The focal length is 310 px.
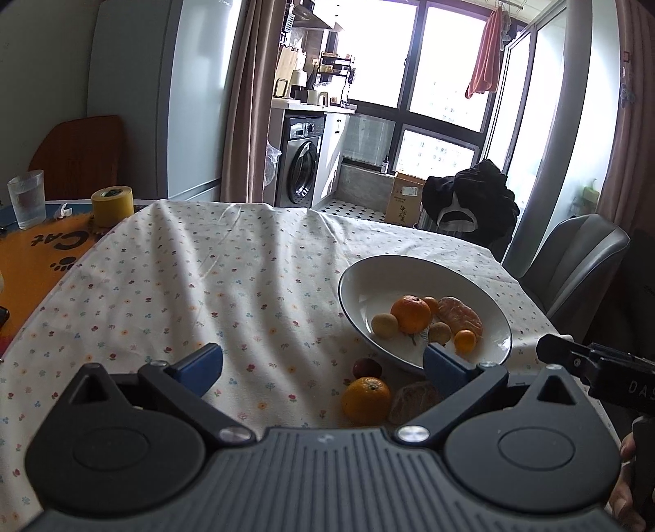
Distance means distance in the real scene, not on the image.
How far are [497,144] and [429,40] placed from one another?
3.796ft

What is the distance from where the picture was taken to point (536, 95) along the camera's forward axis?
1268mm

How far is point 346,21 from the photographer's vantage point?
199.9cm

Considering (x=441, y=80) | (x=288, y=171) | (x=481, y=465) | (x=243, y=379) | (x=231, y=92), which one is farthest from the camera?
(x=441, y=80)

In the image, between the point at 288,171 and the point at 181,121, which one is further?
the point at 288,171

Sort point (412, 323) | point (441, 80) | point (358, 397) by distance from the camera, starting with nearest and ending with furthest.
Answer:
point (358, 397), point (412, 323), point (441, 80)

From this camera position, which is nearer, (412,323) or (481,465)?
(481,465)

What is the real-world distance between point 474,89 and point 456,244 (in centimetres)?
186.4

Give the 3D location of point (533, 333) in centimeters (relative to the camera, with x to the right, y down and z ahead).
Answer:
(30.6, 8.9, 36.0)

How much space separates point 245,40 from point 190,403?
1310 millimetres

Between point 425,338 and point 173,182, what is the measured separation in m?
0.964

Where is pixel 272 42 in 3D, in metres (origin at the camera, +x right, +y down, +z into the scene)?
(-0.218, -0.985, 1.013)

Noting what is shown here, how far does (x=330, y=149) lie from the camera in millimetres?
2375

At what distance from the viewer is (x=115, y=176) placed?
2.655 ft

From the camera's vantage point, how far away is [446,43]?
1.997m

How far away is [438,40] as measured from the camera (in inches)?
78.91

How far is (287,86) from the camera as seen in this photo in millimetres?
1653

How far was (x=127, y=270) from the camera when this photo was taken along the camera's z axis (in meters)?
0.334

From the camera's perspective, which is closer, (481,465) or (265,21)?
(481,465)

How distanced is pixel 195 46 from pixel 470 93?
6.276ft

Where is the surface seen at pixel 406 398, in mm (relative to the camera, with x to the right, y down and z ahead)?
(70, 106, 235)

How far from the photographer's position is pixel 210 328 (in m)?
0.281

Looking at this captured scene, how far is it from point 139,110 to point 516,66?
2518 mm
